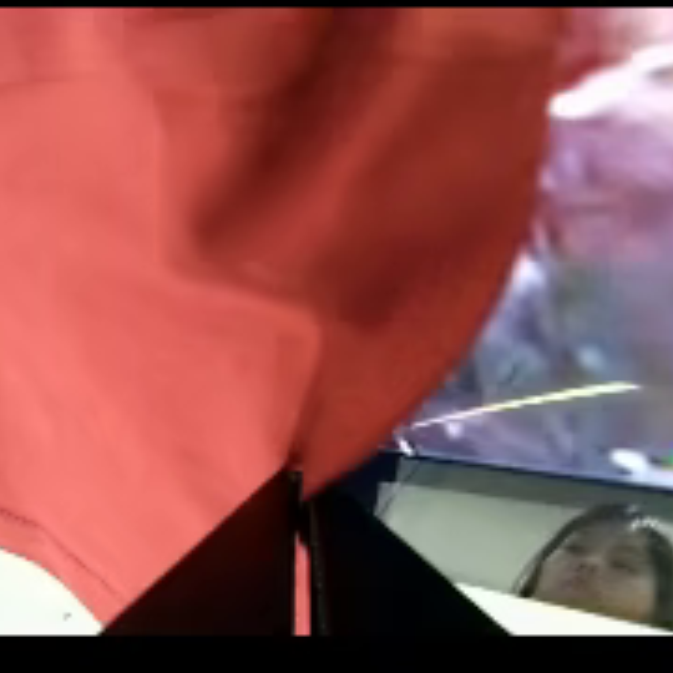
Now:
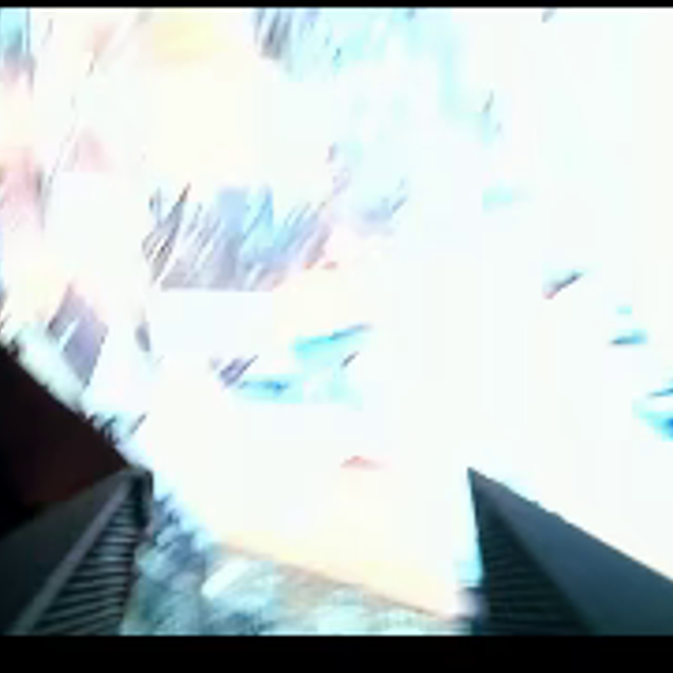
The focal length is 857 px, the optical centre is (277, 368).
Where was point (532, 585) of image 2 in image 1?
on the gripper
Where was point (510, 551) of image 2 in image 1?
on the gripper
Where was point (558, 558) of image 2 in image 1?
on the gripper
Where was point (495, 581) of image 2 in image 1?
on the gripper
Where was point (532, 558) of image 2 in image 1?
on the gripper
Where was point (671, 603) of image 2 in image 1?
on the gripper
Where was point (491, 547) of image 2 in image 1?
on the gripper
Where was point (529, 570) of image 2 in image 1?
on the gripper
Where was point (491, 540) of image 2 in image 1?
on the gripper
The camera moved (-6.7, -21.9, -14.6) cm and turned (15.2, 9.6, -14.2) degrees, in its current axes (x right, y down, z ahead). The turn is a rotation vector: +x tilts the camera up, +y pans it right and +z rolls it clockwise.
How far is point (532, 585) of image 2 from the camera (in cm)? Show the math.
Same point in image 1: it moves with the camera, so can't triangulate
Depth by eye ≈ 15.5 cm
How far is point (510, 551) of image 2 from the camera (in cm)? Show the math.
Same point in image 1: it moves with the camera, so can't triangulate
Depth by eye ≈ 16.5 cm
